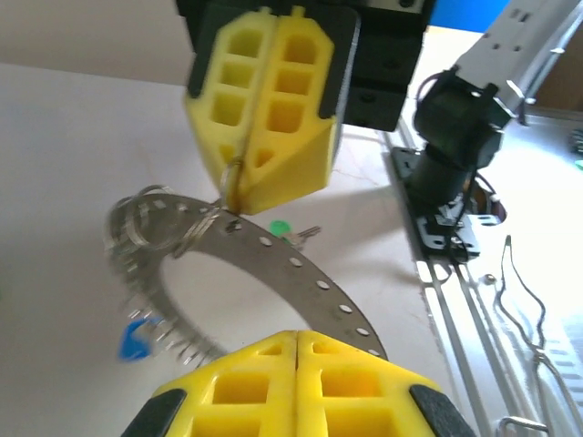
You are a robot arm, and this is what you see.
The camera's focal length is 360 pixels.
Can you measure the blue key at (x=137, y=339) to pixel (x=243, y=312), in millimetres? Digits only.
86
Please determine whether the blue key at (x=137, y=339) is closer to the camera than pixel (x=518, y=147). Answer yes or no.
Yes.
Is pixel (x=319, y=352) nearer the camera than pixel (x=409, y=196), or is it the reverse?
pixel (x=319, y=352)
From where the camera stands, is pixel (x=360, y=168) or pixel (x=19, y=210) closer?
pixel (x=19, y=210)
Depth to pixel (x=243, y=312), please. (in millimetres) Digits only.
310
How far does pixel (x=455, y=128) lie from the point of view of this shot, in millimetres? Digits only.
355
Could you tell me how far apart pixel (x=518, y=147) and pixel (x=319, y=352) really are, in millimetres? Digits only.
656
